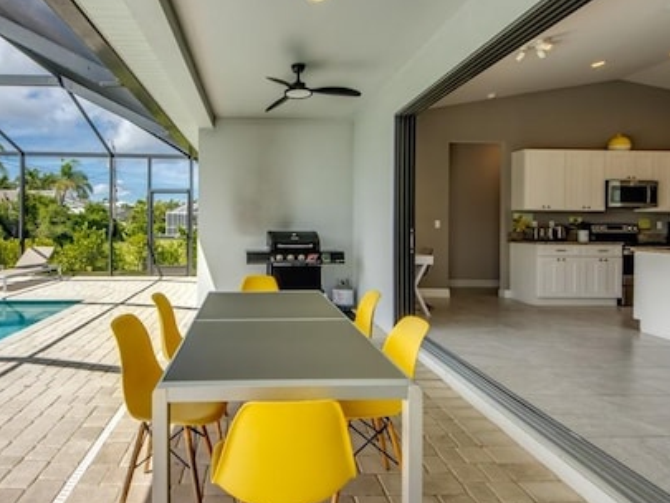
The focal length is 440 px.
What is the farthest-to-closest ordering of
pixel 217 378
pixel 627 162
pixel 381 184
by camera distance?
pixel 627 162
pixel 381 184
pixel 217 378

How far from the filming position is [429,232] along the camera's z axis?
7.40 m

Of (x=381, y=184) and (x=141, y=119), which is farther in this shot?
(x=141, y=119)

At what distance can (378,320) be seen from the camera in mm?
5429

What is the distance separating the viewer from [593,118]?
7.41 meters

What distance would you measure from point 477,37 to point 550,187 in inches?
185

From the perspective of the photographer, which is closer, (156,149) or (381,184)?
(381,184)

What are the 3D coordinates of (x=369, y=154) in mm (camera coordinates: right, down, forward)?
(392, -1233, 5545)

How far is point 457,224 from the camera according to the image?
8.25 m

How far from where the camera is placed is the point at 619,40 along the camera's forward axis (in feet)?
17.1

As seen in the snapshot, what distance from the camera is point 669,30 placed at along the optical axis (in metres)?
5.04

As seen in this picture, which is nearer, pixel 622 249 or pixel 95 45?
pixel 95 45

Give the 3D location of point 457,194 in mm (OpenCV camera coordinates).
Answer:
(2099, -1061, 8242)

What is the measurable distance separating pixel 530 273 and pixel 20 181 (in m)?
9.77

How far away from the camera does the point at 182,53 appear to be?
3.26 meters

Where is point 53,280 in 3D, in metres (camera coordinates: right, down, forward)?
(-5.87, 0.62, 8.27)

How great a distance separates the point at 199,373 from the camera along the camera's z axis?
154cm

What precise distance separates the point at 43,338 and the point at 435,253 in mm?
5707

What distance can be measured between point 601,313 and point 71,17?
6.97 metres

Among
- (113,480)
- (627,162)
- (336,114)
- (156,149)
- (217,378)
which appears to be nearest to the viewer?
(217,378)

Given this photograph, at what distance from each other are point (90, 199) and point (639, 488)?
9.61 m

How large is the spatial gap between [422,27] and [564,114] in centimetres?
485

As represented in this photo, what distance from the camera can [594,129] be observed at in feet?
24.3
